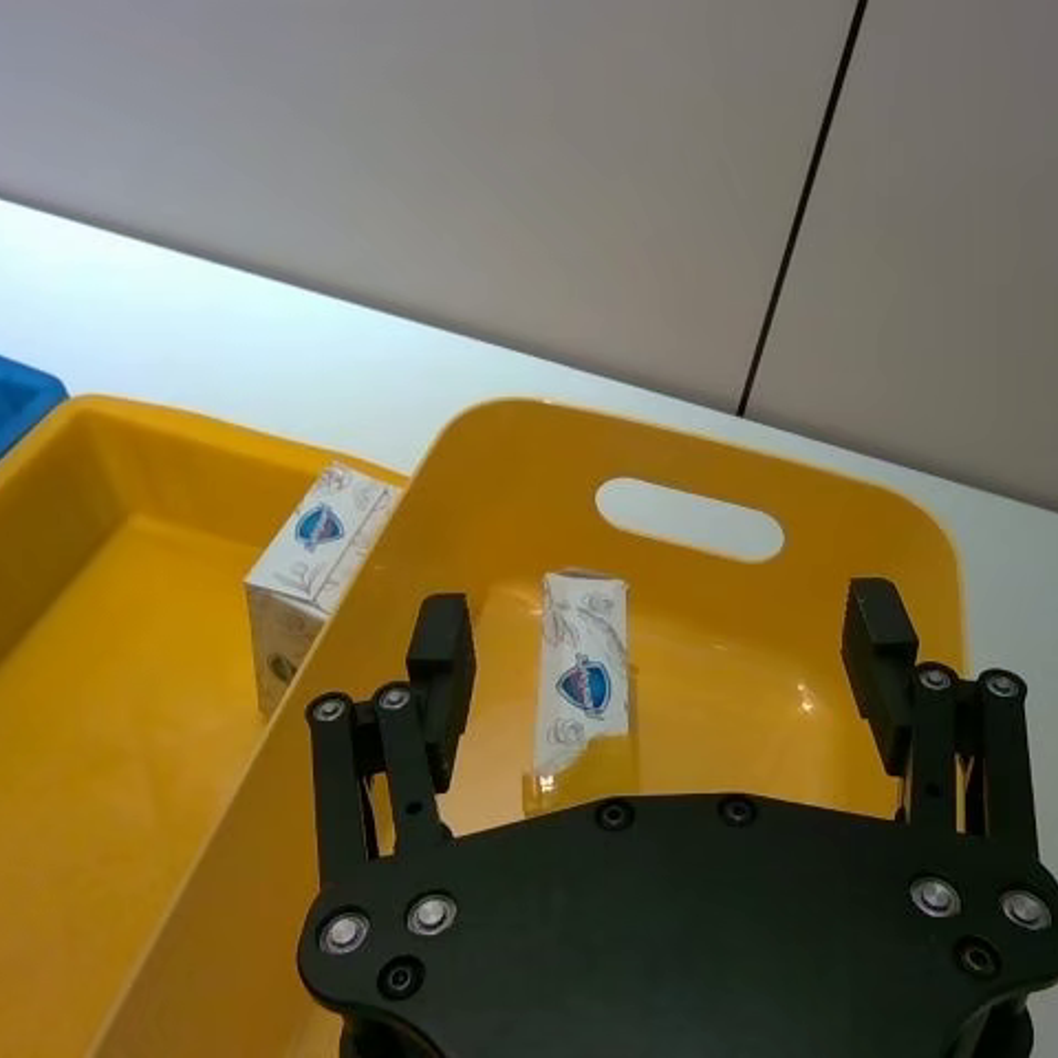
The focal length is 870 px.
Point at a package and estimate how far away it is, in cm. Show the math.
Position in the image: (300, 578)
Opposite edges: (254, 653), (363, 474)
Size in pixels = √((363 − 254)² + (653 − 474)²) = 210 px
Actual size ≈ 7.4 cm
Depth = focal length × actual size / size in pixels = 870 × 7.4 / 210 = 30.7 cm
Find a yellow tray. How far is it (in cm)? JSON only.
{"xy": [89, 728], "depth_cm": 34.4}
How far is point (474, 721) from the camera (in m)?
0.36
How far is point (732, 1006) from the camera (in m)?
0.09
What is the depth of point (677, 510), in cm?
48.8
